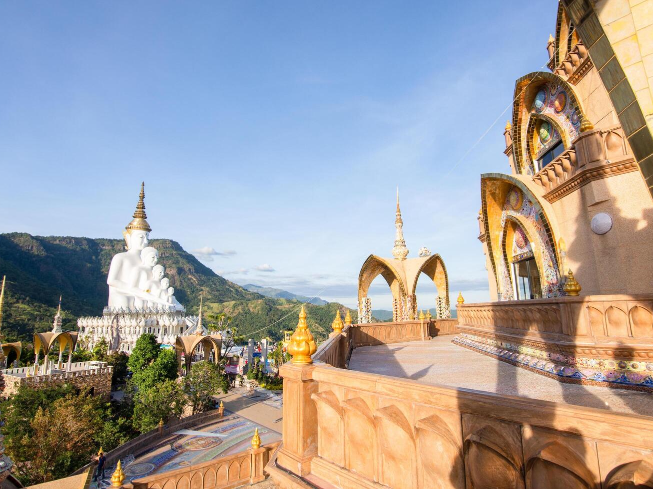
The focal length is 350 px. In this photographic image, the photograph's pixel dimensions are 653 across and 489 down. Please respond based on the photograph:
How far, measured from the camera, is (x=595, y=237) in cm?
830

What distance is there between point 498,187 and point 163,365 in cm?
2610

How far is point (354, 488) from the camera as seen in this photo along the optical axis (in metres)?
2.97

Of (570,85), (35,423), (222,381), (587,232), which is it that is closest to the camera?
(587,232)

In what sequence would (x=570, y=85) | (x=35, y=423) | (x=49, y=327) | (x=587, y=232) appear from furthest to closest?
1. (x=49, y=327)
2. (x=35, y=423)
3. (x=570, y=85)
4. (x=587, y=232)

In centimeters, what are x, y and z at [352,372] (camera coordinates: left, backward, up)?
(-25, -325, -121)

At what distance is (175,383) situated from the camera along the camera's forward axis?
24472mm

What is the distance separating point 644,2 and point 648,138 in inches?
35.2

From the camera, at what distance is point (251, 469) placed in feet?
36.8

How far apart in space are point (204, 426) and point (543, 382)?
2280cm

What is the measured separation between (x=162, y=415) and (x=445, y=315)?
18671 mm

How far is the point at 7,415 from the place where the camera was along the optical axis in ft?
61.3

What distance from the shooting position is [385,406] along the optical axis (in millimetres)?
2879

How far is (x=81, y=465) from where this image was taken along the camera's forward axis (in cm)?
1756

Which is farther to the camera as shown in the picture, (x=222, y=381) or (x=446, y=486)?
(x=222, y=381)

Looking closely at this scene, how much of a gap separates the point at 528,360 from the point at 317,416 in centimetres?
542

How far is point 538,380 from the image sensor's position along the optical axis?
586cm

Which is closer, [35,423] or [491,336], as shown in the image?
[491,336]

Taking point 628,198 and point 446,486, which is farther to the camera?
point 628,198

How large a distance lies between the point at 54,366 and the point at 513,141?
113 ft

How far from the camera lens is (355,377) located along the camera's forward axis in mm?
3179

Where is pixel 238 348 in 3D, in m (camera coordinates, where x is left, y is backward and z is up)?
(17.24, -68.69, -20.44)

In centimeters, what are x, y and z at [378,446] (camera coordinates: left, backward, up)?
(-44, -289, -169)
